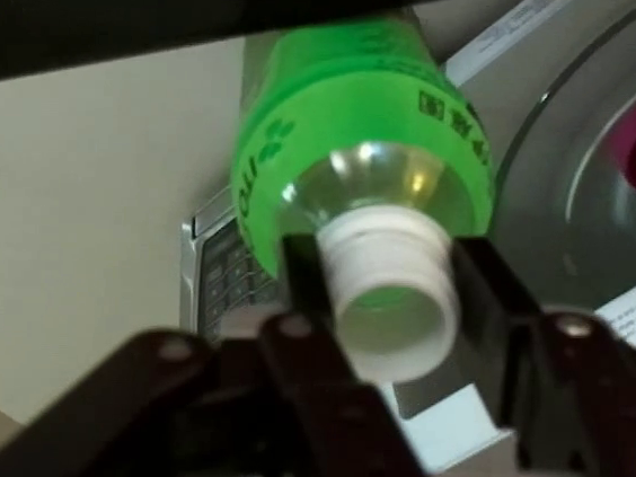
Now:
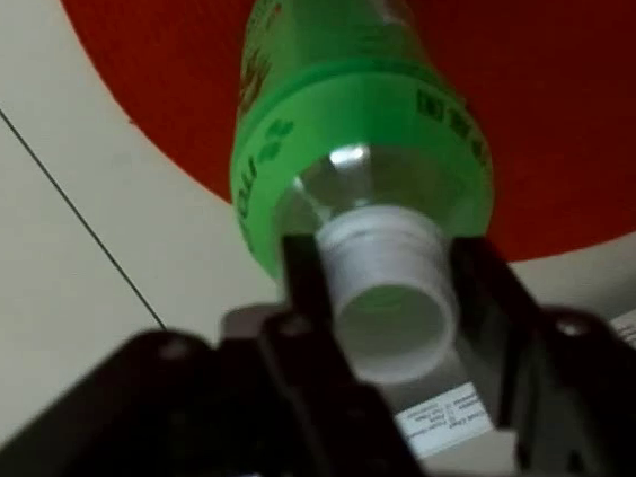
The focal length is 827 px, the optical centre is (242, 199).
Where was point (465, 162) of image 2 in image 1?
moved
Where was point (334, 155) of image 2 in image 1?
moved
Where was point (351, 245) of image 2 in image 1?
moved
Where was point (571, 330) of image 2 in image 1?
on the gripper
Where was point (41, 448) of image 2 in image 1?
on the gripper
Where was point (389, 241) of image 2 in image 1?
moved
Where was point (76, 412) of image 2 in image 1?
on the gripper
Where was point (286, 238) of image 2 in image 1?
on the gripper
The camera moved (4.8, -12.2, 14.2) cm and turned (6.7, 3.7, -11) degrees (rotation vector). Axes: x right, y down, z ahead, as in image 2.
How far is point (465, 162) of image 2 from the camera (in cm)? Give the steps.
Match in image 1: it moved, so can't triangulate
Depth ≈ 18.9 cm
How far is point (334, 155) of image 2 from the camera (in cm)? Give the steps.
Match in image 1: it moved, so can't triangulate
Depth ≈ 18.4 cm
